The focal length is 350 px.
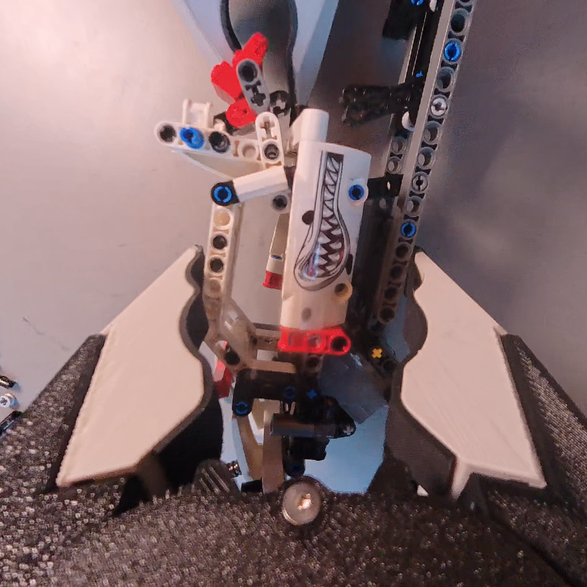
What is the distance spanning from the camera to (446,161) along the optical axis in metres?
0.168

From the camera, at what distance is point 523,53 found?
0.512 feet

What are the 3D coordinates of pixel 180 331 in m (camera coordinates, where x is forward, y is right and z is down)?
(0.092, -0.029, 0.010)

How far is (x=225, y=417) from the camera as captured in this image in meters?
0.199

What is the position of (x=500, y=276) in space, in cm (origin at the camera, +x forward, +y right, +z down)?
(17.1, 10.7, -0.9)

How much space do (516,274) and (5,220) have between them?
0.281 metres

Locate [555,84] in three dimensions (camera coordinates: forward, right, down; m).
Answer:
(0.156, 0.126, -0.100)

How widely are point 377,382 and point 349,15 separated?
175 mm

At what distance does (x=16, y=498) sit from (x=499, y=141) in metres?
0.210

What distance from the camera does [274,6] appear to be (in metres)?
0.169

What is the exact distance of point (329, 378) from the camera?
0.131 m

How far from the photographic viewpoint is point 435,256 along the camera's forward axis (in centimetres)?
17.4

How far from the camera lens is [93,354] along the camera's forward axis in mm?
86

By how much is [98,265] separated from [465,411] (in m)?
0.200

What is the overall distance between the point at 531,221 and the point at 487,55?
0.273 feet

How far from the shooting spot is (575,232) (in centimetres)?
16.3

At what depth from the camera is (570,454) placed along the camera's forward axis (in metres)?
0.061
